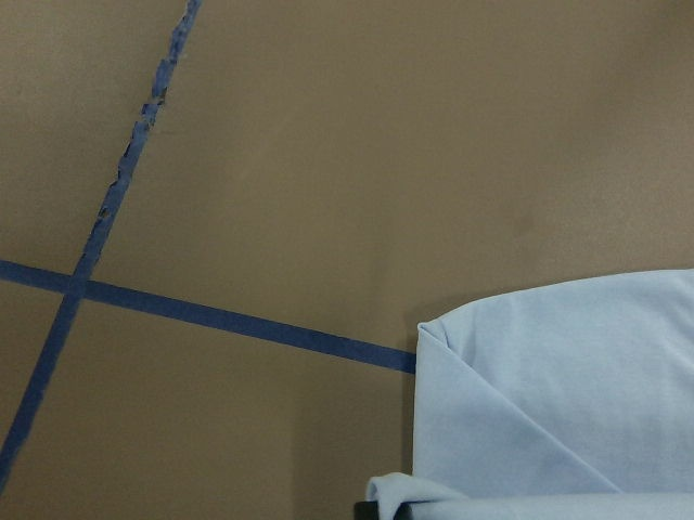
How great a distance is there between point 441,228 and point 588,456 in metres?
0.131

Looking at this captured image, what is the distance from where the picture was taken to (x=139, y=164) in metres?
0.284

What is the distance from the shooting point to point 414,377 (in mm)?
246

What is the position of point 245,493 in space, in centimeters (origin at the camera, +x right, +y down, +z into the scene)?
(-4.6, 10.5, 23.0)

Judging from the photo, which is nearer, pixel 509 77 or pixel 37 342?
pixel 37 342

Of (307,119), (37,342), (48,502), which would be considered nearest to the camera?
(48,502)

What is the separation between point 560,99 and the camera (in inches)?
11.82

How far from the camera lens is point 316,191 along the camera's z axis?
0.917ft

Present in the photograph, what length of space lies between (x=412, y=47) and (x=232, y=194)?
14.4cm

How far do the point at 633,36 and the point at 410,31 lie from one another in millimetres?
141

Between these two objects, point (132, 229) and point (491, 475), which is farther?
point (132, 229)

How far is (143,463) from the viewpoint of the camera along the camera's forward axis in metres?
0.234

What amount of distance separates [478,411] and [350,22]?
9.52 inches

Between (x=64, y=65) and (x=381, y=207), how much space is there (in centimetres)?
21.1

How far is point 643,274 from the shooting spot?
0.864ft

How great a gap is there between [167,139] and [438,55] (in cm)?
17.0

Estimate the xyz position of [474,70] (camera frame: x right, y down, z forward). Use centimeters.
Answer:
(7.7, -11.7, 30.6)

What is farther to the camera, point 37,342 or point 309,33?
point 309,33

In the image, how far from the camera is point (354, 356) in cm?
25.0

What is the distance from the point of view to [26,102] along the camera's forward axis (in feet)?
0.971

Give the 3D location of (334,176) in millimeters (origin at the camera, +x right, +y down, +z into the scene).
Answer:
(-7, -49, 283)

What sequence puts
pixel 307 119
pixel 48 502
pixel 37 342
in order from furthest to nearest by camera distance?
pixel 307 119 → pixel 37 342 → pixel 48 502

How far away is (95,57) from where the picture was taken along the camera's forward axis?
1.004 ft
